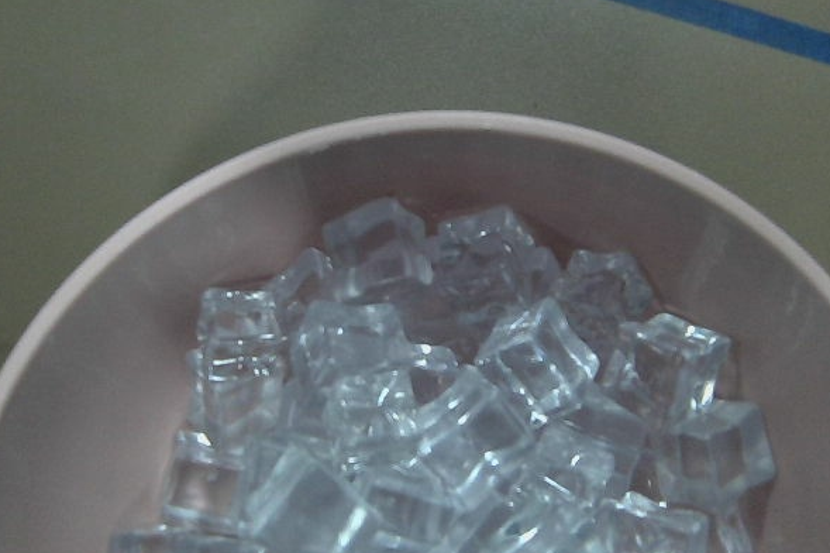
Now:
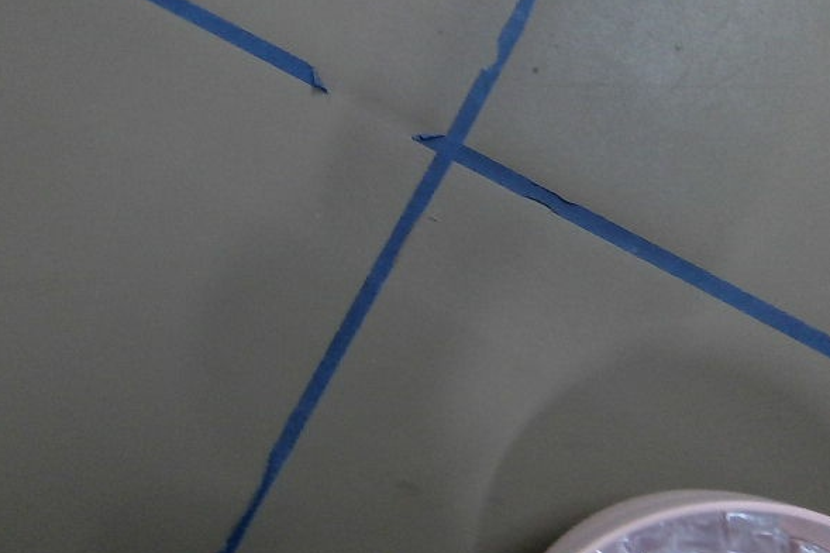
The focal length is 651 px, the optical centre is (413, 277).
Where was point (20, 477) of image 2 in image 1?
out of view
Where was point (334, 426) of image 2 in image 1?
out of view
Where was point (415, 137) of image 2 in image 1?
out of view
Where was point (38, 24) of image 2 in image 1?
out of view
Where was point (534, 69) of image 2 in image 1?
out of view
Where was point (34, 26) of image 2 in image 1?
out of view
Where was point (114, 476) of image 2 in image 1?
out of view
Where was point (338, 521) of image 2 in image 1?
out of view
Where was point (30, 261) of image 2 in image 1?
out of view
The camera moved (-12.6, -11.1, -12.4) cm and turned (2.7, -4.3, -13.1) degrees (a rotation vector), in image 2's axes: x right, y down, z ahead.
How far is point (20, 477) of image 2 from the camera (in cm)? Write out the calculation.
In image 1: out of view, so can't triangulate
Depth ≈ 36.6 cm
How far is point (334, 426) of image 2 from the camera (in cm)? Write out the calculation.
In image 1: out of view, so can't triangulate
Depth ≈ 35.5 cm
